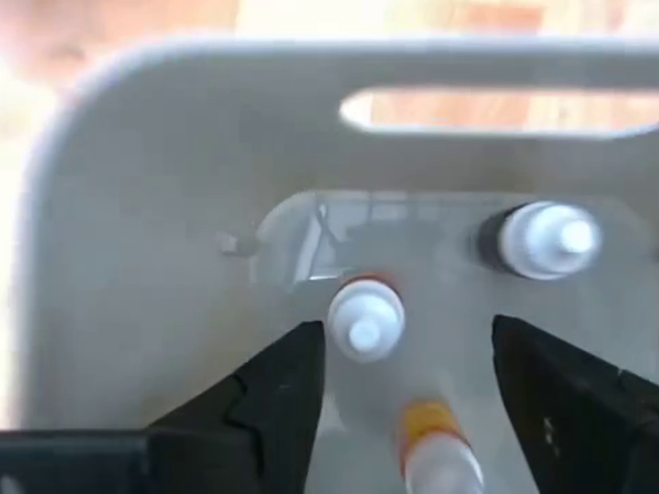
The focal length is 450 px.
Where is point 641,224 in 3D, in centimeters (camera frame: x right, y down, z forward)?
(9.3, -0.7, 12.4)

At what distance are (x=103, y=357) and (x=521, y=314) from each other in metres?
0.13

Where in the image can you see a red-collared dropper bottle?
[367, 320]

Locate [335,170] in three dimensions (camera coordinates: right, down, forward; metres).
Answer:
(0.002, -0.023, 0.135)

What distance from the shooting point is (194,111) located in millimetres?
143

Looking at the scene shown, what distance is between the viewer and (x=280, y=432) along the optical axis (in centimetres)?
7.1

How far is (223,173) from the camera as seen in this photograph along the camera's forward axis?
0.462ft

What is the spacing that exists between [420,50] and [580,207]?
2.67 inches

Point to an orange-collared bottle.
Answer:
(433, 446)

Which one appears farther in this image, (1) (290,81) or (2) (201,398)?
(1) (290,81)

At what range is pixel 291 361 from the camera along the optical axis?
8.1cm

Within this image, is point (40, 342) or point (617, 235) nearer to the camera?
point (617, 235)

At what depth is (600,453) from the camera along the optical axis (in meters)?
0.06

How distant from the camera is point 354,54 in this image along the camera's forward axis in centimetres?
13.7

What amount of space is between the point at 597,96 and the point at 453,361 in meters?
0.09

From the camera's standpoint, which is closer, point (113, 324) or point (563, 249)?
point (563, 249)

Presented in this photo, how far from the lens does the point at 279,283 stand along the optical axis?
136 millimetres

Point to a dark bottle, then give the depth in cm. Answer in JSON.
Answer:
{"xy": [541, 240], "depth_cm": 11.2}

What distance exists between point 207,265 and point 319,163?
0.05 metres

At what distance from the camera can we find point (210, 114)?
142mm
